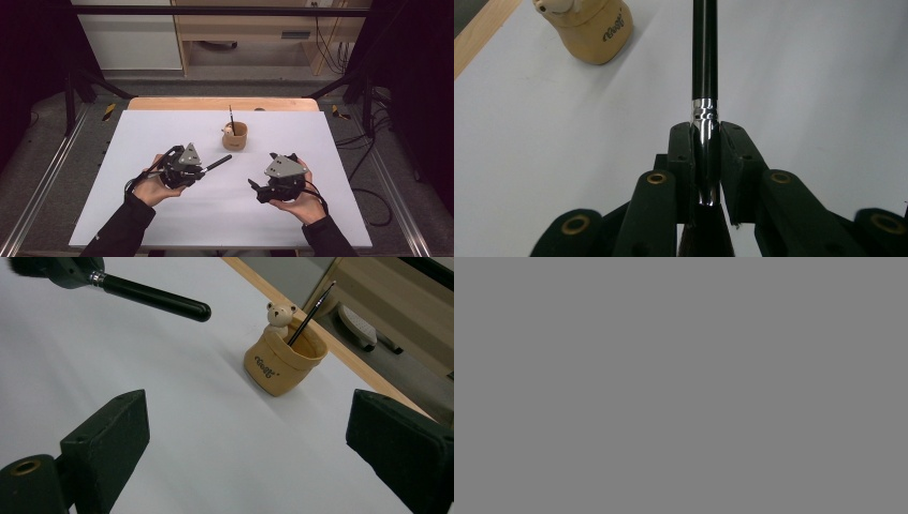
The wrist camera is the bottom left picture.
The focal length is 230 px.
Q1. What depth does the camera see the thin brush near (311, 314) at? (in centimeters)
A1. about 29.0cm

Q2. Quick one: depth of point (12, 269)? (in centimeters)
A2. about 16.4cm

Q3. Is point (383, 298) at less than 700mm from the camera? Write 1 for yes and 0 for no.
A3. 0

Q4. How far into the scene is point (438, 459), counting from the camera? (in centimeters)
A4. about 6.1cm

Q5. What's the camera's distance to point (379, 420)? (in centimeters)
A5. about 8.0cm

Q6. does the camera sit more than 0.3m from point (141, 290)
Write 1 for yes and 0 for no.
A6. 0

